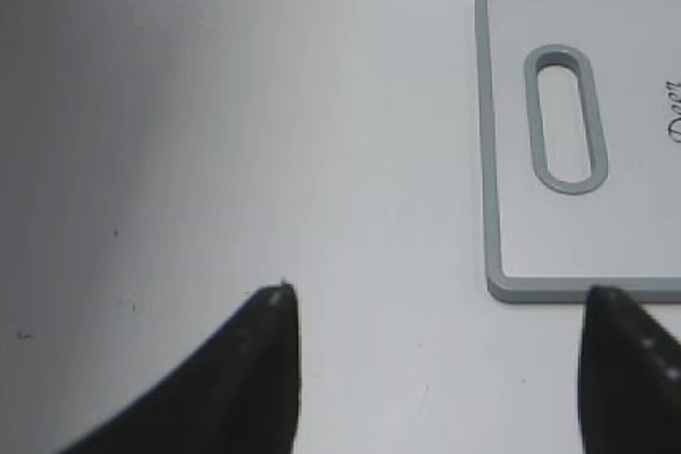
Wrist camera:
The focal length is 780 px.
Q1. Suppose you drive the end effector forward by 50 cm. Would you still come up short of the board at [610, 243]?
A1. No.

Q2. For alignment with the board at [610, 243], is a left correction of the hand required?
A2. No.

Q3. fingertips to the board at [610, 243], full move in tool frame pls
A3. Right 9.1 cm, down 11.7 cm, forward 25.1 cm.

